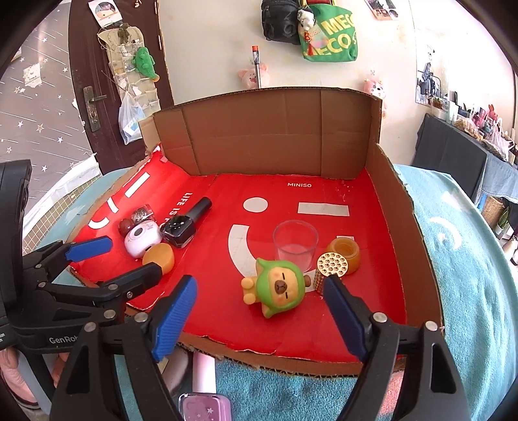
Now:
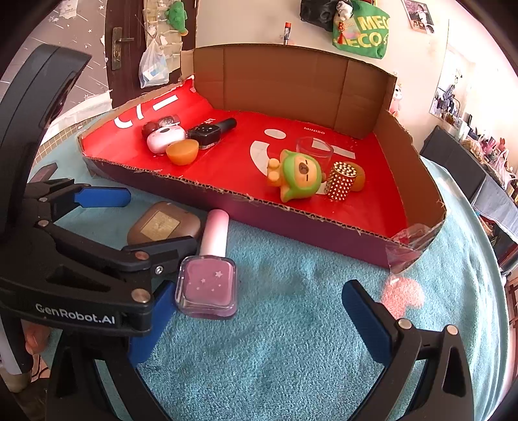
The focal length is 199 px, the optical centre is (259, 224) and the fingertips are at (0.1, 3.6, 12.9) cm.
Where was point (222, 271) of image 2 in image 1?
[213, 408]
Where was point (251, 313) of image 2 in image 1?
out of view
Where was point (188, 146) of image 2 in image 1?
[162, 256]
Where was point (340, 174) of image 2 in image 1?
[326, 276]
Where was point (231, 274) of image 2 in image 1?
[221, 408]
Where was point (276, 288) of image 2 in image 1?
[266, 407]
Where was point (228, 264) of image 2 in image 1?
[217, 401]
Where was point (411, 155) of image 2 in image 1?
[408, 225]
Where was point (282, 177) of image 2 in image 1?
[259, 299]
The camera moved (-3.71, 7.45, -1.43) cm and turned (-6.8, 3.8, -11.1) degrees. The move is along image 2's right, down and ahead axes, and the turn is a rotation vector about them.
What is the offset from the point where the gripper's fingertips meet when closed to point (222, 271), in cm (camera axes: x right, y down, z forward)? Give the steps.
Same point in image 1: (213, 408)
Lens distortion: too large to triangulate
Depth ≈ 11.1 cm
Right of the camera = (x - centre x) × depth / focal length = (222 - 259) × 11.1 / 199 = -2.1 cm
Down from the camera = (y - centre y) × depth / focal length = (271 - 224) × 11.1 / 199 = 2.6 cm
From the fingertips = (right, down, depth) - fingertips = (-2.1, 2.6, 11.1) - (0.1, 3.6, 12.9) = (-2.2, -1.0, -1.8) cm
Would the fingertips close on that exact spot? maybe
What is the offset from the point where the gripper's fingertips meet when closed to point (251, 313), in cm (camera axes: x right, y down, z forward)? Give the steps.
Same point in image 1: out of view, so can't triangulate
Depth ≈ 11.3 cm
Right of the camera ≈ -0.5 cm
Down from the camera ≈ 5.4 cm
From the fingertips = (right, down, depth) - fingertips = (-0.5, 5.4, 11.3) - (0.1, 3.6, 12.9) = (-0.6, 1.8, -1.6) cm
Would the fingertips close on that exact spot? maybe
